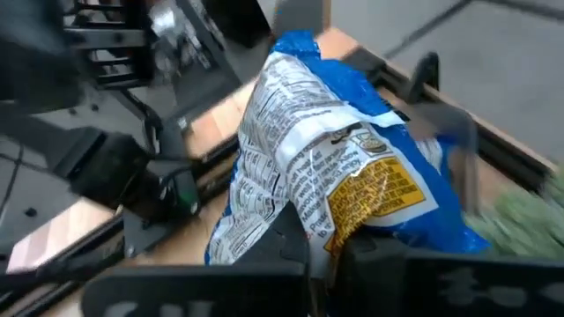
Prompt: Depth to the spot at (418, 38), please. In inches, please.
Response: 63.7

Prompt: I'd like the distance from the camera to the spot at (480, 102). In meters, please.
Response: 1.243

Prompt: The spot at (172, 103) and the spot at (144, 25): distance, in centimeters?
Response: 167.7

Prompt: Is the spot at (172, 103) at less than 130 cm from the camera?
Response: no

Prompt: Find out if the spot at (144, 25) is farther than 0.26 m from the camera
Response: no

